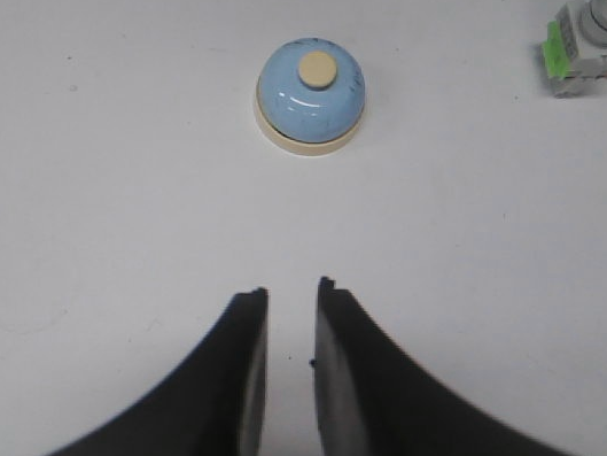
1. What is the distance between the camera and the switch @ (594, 33)? (in cm)
roughly 29.7 centimeters
2. What is the distance between the camera and the surface at (129, 317)? (in cm)
roughly 28.6 centimeters
3. What is the distance between the camera and the bell @ (312, 98)? (in cm)
roughly 29.1 centimeters
4. What is the distance between the camera and the surface at (604, 407)? (in cm)
roughly 30.2 centimeters
5. What is the distance between the camera and the surface at (309, 76)? (in cm)
roughly 28.8 centimeters
6. What is the distance between the camera and the surface at (524, 300)? (in cm)
roughly 31.2 centimeters
7. Please report the distance between the lens and the surface at (466, 241). (in cm)
roughly 31.8 centimeters
8. How far back from the lens is the surface at (37, 334)? (in cm)
roughly 27.9 centimeters
